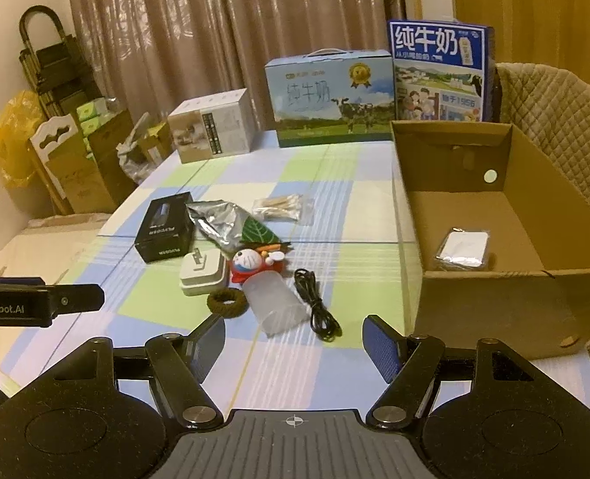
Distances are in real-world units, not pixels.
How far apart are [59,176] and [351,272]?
133.6 centimetres

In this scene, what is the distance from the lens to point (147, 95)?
5.224 feet

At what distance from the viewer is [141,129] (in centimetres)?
119.6

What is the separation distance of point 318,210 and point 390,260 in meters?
0.158

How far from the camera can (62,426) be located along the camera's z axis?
4.2cm

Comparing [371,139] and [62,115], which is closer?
[371,139]

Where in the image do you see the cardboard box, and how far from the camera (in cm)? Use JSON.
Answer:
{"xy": [524, 290], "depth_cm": 19.6}

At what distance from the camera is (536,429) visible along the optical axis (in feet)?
0.137

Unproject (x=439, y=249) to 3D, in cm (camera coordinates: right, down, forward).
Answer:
(17.6, 1.2, 36.8)

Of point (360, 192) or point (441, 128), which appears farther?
point (360, 192)

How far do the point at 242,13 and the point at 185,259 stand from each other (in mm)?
1387

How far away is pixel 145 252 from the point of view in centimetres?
46.7

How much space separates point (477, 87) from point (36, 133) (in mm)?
1668

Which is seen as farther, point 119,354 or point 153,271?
point 153,271

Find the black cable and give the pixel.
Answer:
[317,305]

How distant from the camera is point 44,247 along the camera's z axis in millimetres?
1101

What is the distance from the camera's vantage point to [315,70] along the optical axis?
60.7 cm

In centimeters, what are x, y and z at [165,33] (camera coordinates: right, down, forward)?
(-68.5, -109.6, 137.6)

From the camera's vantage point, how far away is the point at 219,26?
4.234 ft
